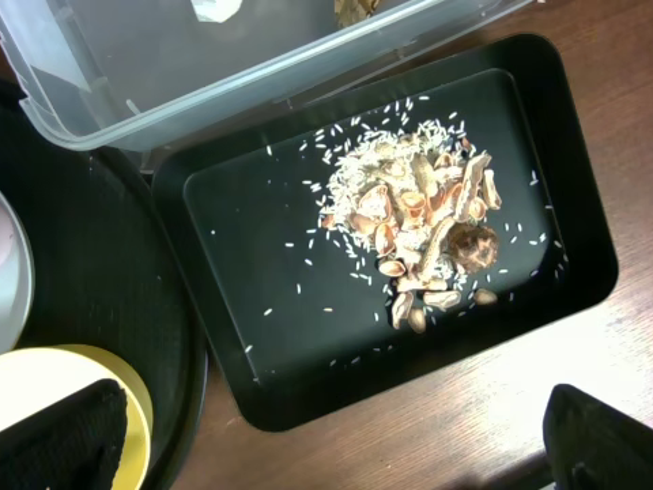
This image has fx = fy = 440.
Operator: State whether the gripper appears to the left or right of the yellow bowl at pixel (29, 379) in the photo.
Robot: right
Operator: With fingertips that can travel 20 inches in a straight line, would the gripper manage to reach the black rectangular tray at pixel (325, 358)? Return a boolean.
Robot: true
